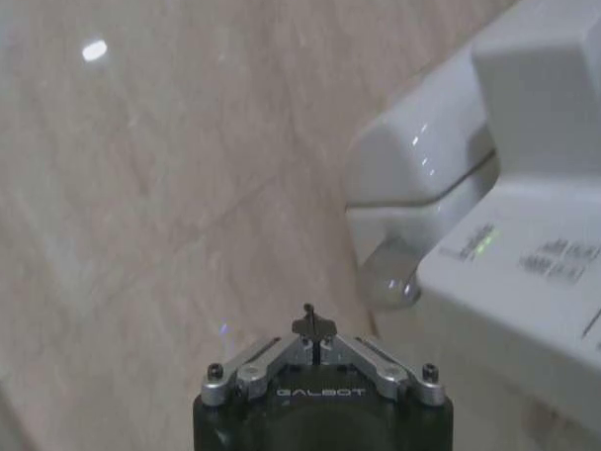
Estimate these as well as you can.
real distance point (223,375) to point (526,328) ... 132 millimetres
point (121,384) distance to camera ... 338 millimetres
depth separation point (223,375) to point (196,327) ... 241 millimetres
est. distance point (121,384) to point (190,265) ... 116 millimetres
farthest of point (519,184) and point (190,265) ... point (190,265)
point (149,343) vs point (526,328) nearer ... point (526,328)
